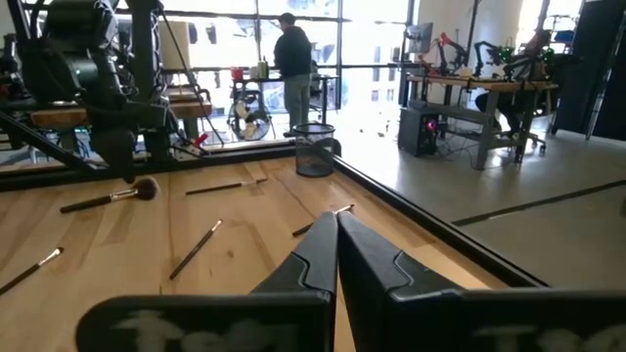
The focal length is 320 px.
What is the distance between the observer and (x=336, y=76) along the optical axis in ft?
14.631

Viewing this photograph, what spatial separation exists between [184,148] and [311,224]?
44.0 cm

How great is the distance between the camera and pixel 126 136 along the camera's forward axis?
1.496 ft

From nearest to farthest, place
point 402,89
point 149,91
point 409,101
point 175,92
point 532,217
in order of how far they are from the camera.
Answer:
point 149,91, point 175,92, point 532,217, point 409,101, point 402,89

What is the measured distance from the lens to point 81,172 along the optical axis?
2.129 feet

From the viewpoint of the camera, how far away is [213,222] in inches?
19.55

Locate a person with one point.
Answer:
(291, 59)

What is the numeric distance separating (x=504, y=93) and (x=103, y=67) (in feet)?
11.482

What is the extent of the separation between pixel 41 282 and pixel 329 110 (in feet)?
14.759

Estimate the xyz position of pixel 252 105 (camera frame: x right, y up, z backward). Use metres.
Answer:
(-0.765, 0.907, -4.220)

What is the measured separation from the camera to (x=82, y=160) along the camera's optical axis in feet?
2.112

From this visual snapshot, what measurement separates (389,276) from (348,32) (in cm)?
485.3

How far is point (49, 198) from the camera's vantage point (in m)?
0.582

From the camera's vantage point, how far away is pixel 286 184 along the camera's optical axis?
0.641 metres

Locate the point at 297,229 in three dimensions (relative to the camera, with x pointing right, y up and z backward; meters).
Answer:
(-0.019, -0.083, -0.477)

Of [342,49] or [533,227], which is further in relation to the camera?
[342,49]

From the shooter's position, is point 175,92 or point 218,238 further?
point 175,92

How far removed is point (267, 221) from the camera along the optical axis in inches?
19.68
